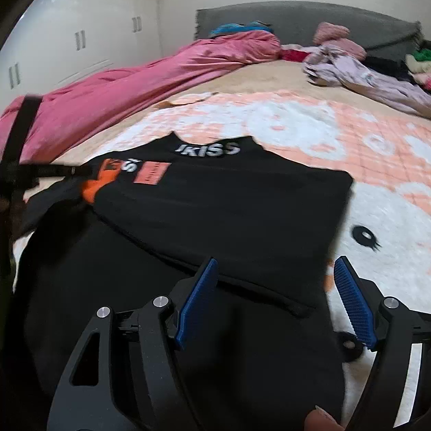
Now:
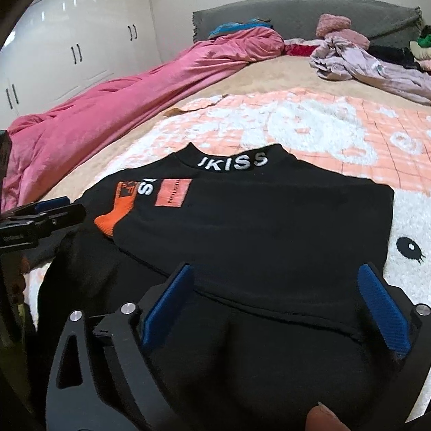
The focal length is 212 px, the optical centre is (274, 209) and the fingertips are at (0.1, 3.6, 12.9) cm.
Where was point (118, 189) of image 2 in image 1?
[104, 164]
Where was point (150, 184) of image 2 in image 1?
[133, 164]
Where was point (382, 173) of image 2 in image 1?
[348, 168]
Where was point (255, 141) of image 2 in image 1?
[232, 134]
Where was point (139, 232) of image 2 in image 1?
[116, 202]
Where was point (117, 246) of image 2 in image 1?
[96, 213]
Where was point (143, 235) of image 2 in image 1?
[120, 204]
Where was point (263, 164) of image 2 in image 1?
[234, 153]
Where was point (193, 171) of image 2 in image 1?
[172, 156]
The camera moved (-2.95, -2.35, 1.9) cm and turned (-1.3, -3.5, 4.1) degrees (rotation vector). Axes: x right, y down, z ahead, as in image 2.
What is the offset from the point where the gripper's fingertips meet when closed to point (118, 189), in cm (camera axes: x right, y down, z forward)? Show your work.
In image 1: (104, 164)
Lens distortion: too large to triangulate
Estimated depth ≈ 24.8 cm
Right of the camera ≈ -22.8 cm
Down from the camera ≈ -2.8 cm
Offset = (right, down, depth) − fingertips = (-22.8, -2.8, 24.8) − (0.1, 3.6, 12.9) = (-22.9, -6.4, 11.9) cm
Would the fingertips close on that exact spot? no
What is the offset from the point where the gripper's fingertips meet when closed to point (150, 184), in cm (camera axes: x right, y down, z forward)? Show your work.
In image 1: (133, 164)
Lens distortion: too large to triangulate
Estimated depth ≈ 24.5 cm
Right of the camera ≈ -16.4 cm
Down from the camera ≈ -3.2 cm
Offset = (right, down, depth) − fingertips = (-16.4, -3.2, 24.5) − (0.1, 3.6, 12.9) = (-16.5, -6.8, 11.6) cm
Would the fingertips close on that exact spot? no
